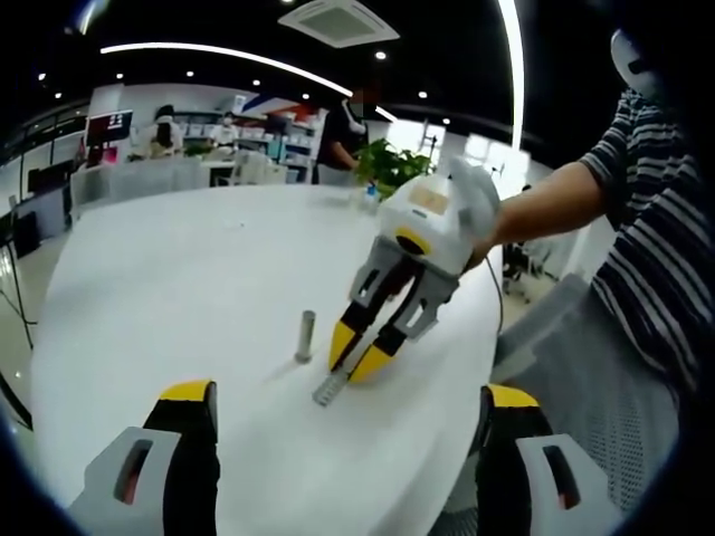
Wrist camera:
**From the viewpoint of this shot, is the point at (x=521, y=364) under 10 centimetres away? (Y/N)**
N

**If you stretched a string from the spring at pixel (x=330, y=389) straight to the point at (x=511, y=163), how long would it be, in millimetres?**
Best guess: 5127 millimetres.

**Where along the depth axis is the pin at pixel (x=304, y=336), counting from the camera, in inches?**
8.2 inches or so.

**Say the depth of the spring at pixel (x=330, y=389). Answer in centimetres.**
Depth: 20.1 centimetres.

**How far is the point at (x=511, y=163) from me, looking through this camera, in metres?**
Around 3.534 metres.

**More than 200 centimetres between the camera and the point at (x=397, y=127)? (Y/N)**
Y

